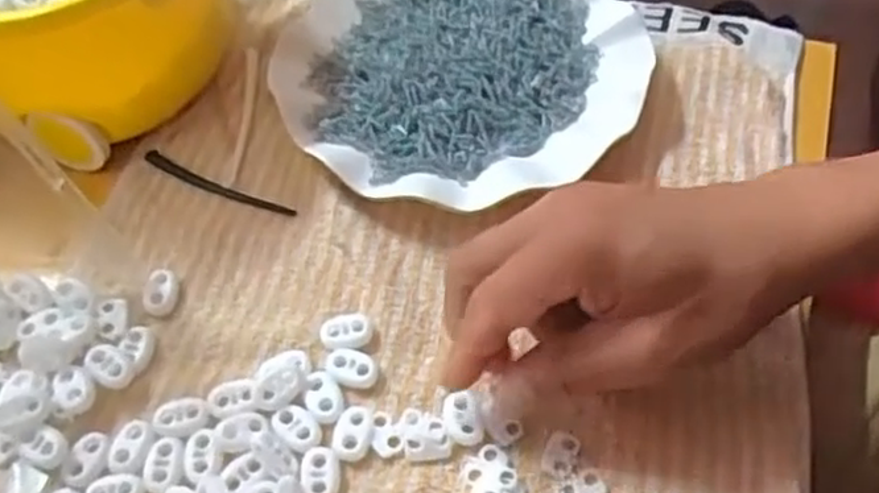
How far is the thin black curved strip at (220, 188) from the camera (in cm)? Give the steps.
Endpoints: (144, 155), (294, 219)
Actual size ≈ 8.0 cm
Size in pixels = √((294 − 144)² + (219 − 155)²) = 163 px
Focal length ≈ 880 px
Depth = focal length × actual size ÷ size in pixels = 880 × 8.0 ÷ 163 = 43.2 cm
